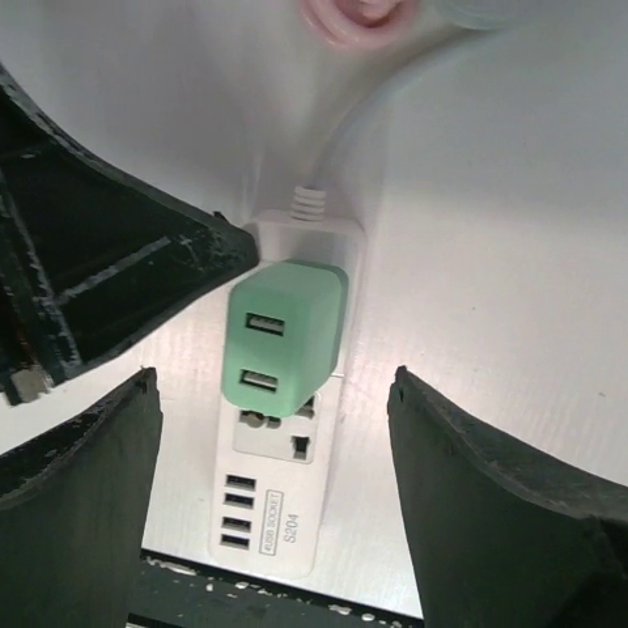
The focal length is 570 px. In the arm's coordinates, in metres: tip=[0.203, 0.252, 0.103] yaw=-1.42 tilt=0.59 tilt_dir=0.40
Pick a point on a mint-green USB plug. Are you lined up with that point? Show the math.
Mint-green USB plug: at (285, 321)
Going straight down, the gripper lands at: (284, 354)
Gap right in the image ≈ 0.000 m
Gap up in the image ≈ 0.010 m
Image right, in the arm's axes = (cos(yaw), sin(yaw)) = (cos(-1.42), sin(-1.42)) = (0.150, -0.989)
Image up, in the arm's axes = (-sin(yaw), cos(yaw)) = (0.989, 0.150)
Move = gap right × image right + gap up × image up = 0.000 × (0.150, -0.989) + 0.010 × (0.989, 0.150) = (0.010, 0.002) m
Target = tip + move = (0.203, 0.252) + (0.010, 0.002) = (0.213, 0.254) m
Distance to move = √(0.010² + 0.002²) = 0.010 m
Lined up (within 0.02 m)? 0.010 < 0.02, so yes
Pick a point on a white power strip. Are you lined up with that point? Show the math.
White power strip: at (270, 474)
Going straight down, the gripper lands at: (284, 354)
Gap right in the image ≈ -0.014 m
Gap up in the image ≈ -0.076 m
Image right, in the arm's axes = (cos(yaw), sin(yaw)) = (cos(-1.42), sin(-1.42)) = (0.150, -0.989)
Image up, in the arm's axes = (-sin(yaw), cos(yaw)) = (0.989, 0.150)
Move = gap right × image right + gap up × image up = -0.014 × (0.150, -0.989) + (-0.076) × (0.989, 0.150) = (-0.077, 0.002) m
Target = tip + move = (0.203, 0.252) + (-0.077, 0.002) = (0.126, 0.254) m
Distance to move = √((-0.077)² + 0.002²) = 0.077 m
Lined up (within 0.02 m)? 0.077 ≥ 0.02, so no
